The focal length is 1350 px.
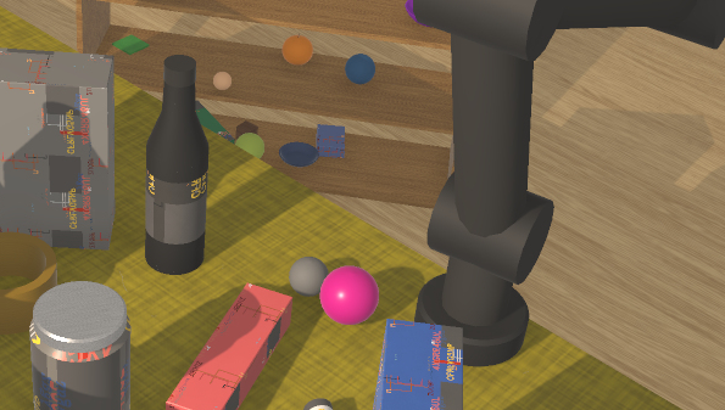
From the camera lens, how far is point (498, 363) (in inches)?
51.06

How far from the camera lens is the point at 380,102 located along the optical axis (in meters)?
2.91

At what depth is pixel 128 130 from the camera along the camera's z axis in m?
1.55

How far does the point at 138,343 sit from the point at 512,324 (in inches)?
14.06

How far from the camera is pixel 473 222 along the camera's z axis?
1204mm

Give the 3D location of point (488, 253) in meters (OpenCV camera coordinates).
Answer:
(0.113, 0.044, 1.221)

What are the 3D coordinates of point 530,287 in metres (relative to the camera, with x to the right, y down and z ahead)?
(0.348, 0.172, 2.803)

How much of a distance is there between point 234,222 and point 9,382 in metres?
0.32

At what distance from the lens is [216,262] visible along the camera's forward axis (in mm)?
1379

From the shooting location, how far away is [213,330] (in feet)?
4.26

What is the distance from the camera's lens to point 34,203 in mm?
1335

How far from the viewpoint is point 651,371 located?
263.7cm

